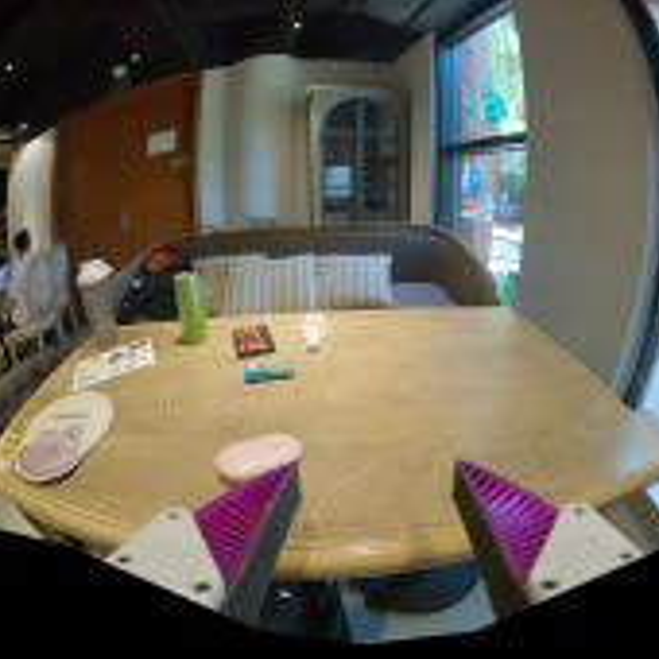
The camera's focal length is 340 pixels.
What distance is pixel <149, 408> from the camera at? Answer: about 49.9 cm
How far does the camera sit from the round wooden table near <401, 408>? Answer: about 47.6 cm
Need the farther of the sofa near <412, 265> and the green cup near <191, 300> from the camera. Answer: the sofa
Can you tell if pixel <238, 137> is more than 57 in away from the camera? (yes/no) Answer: yes
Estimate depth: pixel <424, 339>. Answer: about 68.8 cm
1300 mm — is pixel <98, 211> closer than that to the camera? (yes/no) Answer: no
